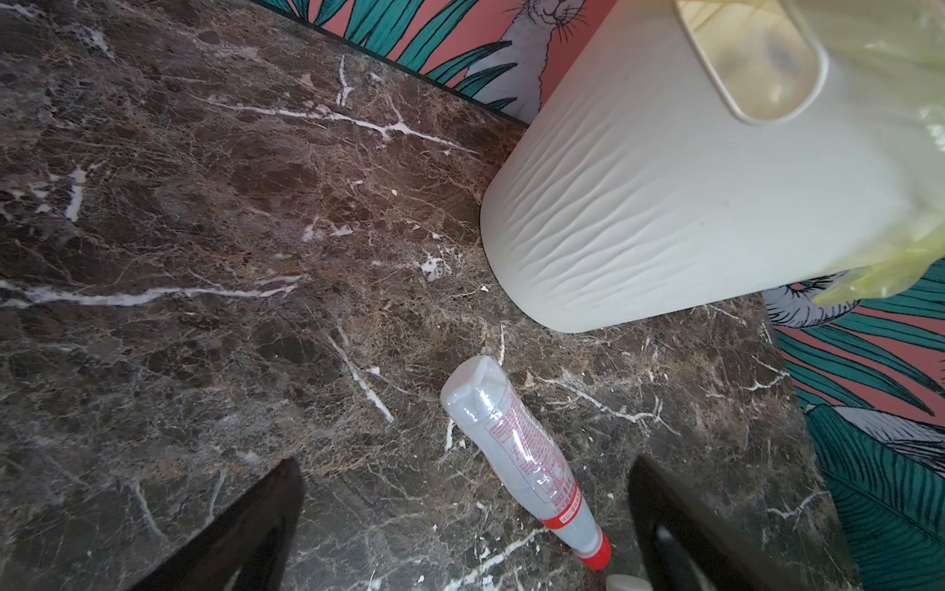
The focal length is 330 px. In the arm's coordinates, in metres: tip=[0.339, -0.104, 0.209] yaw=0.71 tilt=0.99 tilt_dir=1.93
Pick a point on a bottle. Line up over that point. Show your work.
Bottle: at (480, 401)
Where the gripper would land: (346, 460)
Error right in the picture ≈ 0.082 m
Error up in the picture ≈ 0.038 m
Picture right, in the arm's axes = (cos(yaw), sin(yaw)) = (cos(0.71), sin(0.71)) = (0.758, 0.652)
Picture up, in the arm's axes = (-sin(yaw), cos(yaw)) = (-0.652, 0.758)
Move = error right × picture right + error up × picture up = 0.082 × (0.758, 0.652) + 0.038 × (-0.652, 0.758) = (0.037, 0.082) m
New position = tip + move = (0.339, -0.104) + (0.037, 0.082) = (0.376, -0.022) m
Length of the move = √(0.037² + 0.082²) = 0.090 m
Already lined up (within 0.02 m)? 0.090 ≥ 0.02, so no
